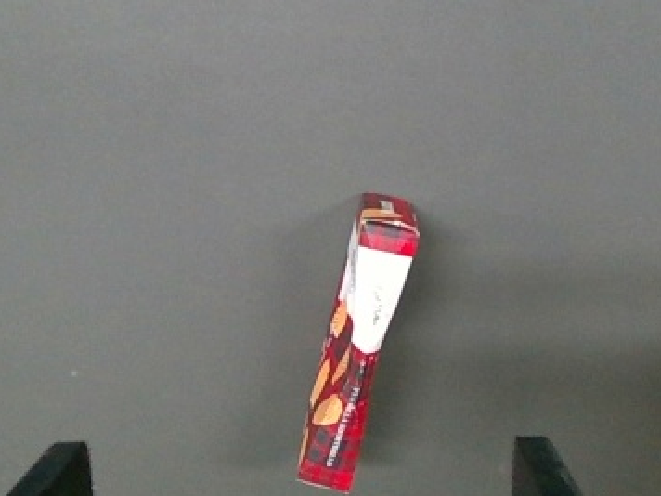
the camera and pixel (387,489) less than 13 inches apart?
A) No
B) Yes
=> A) No
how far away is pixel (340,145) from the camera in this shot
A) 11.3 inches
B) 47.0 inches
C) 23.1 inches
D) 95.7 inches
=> C) 23.1 inches
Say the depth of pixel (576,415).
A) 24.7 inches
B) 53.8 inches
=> A) 24.7 inches
